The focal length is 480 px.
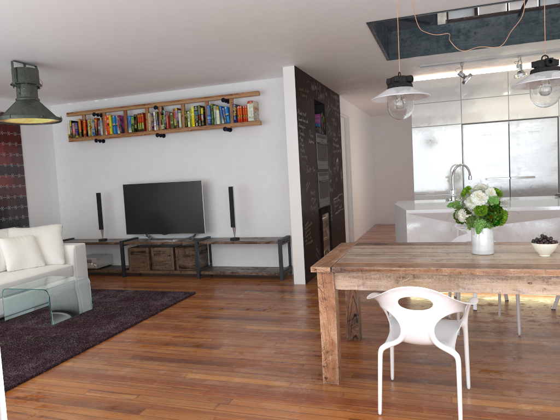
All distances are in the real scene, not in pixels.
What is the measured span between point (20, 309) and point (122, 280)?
1687 mm

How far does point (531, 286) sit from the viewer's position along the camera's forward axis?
2.58 m

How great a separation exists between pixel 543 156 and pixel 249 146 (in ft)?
12.2

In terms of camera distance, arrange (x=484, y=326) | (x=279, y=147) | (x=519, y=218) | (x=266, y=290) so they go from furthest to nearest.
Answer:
(x=279, y=147)
(x=266, y=290)
(x=519, y=218)
(x=484, y=326)

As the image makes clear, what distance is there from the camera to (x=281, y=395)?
2861mm

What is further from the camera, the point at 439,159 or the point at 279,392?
the point at 439,159

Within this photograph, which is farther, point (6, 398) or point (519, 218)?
point (519, 218)

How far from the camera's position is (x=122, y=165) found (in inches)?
274

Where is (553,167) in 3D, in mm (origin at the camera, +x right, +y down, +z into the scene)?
(3431, -531, 6079)

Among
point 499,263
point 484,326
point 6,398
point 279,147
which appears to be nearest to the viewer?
point 499,263

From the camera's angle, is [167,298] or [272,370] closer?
[272,370]

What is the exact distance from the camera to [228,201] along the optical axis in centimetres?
647

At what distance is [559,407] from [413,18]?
3850 millimetres

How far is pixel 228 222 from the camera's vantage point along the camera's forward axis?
6500 mm

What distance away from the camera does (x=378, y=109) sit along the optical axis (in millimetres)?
9981

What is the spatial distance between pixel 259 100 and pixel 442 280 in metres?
4.10

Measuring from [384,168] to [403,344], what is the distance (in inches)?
317

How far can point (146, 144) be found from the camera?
22.3ft

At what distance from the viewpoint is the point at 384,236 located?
9.26 meters

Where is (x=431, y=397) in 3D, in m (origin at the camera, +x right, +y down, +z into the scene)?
(0.85, 1.06, 2.73)

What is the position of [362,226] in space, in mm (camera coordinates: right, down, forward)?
(1630, 330, 9607)

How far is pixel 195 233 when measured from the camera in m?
6.55

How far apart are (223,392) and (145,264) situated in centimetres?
395
